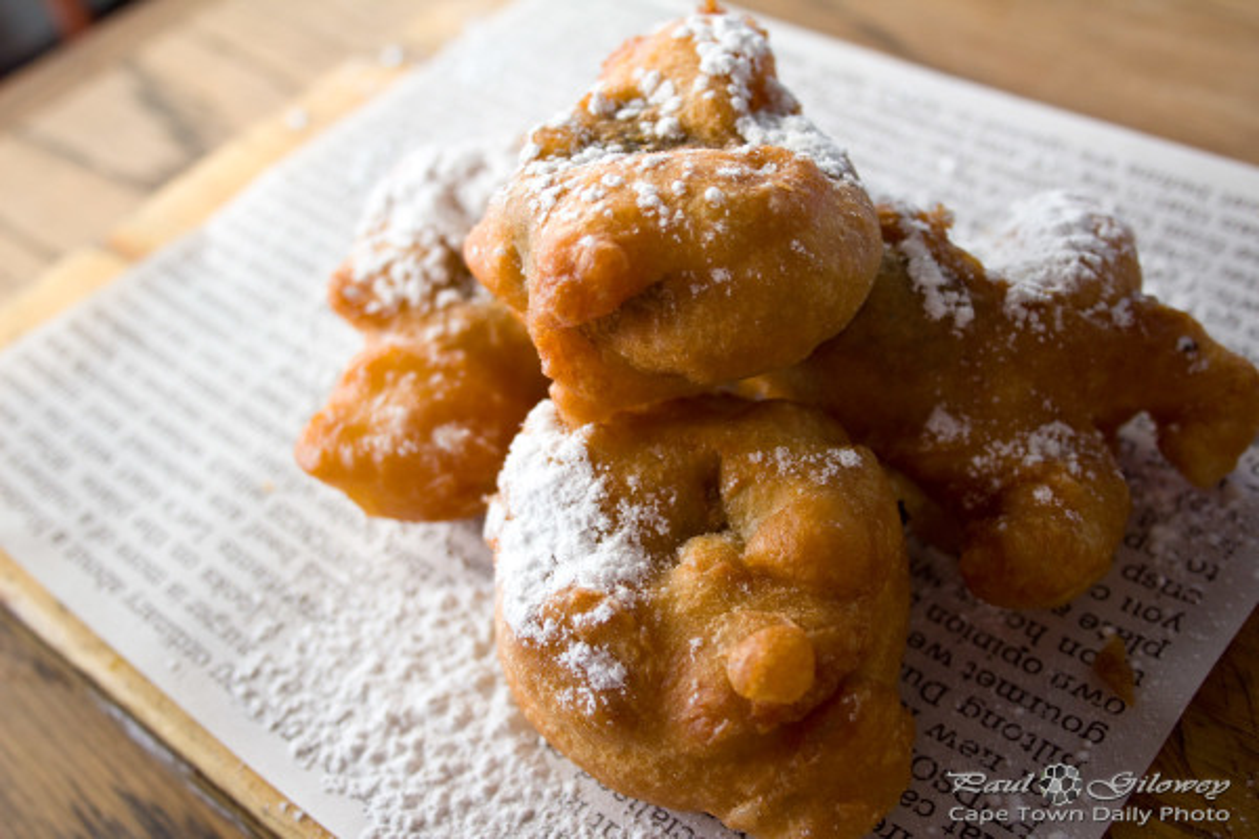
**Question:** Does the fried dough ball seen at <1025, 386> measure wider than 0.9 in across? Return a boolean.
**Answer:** true

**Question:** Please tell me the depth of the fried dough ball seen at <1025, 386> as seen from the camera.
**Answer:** 25.2 cm

